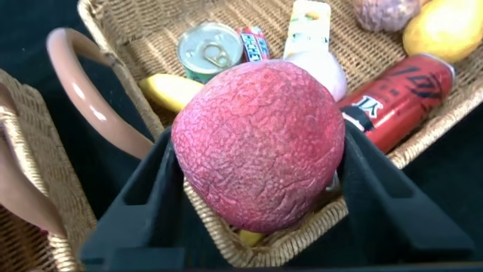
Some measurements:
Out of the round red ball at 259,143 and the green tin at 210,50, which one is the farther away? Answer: the green tin
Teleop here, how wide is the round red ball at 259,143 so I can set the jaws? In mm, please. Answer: approximately 62 millimeters
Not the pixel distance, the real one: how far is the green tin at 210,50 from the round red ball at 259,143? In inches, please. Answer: approximately 6.9 inches
